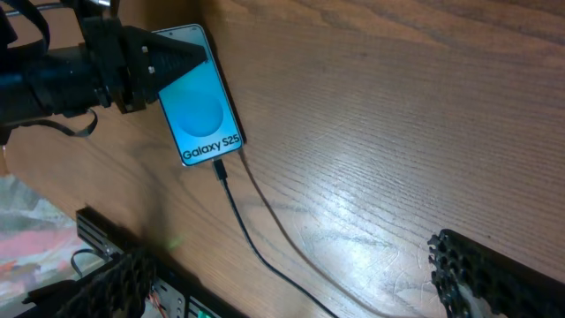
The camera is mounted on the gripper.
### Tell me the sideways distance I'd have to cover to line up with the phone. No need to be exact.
It's 92 mm left.

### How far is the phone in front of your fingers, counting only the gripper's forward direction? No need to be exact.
About 231 mm, forward only.

